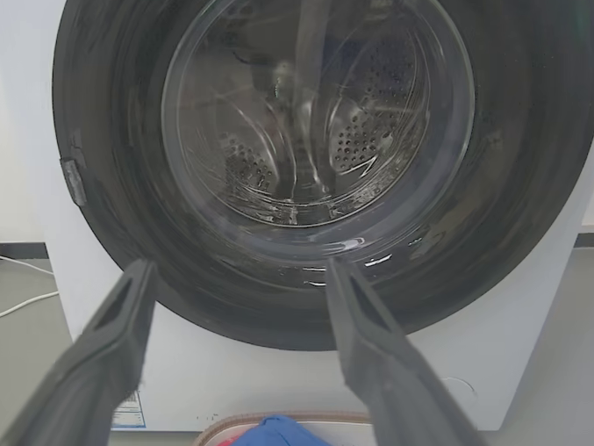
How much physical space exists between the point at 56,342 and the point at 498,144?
2.834 ft

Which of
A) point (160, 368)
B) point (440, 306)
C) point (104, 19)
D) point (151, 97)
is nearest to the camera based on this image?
point (104, 19)

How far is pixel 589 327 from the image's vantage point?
0.93 m

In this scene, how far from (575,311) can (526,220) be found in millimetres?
677

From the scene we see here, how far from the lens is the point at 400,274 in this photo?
1.584 ft

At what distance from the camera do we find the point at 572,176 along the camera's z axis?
1.401 feet

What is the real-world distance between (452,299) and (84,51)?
1.430 ft

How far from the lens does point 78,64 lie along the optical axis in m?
0.36

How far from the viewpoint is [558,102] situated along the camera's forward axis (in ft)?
1.32

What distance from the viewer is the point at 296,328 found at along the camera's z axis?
1.621ft

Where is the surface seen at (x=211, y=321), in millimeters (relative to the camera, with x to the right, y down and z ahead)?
(-99, 114, 484)

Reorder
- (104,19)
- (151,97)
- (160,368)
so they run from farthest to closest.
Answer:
(160,368)
(151,97)
(104,19)

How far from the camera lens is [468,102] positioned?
427mm

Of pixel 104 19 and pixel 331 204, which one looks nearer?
pixel 104 19

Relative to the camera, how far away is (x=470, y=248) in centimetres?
46.5

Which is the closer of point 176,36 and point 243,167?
point 176,36

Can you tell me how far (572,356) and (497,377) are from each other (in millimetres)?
356

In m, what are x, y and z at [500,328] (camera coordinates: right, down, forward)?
(0.254, 0.134, 0.564)

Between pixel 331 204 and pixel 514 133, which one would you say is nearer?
pixel 514 133

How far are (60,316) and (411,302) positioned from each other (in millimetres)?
802

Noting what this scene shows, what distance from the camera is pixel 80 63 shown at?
36.5 centimetres

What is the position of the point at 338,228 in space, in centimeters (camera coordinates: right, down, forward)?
(4.8, 0.7, 52.7)

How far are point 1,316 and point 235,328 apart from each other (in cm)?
74.3
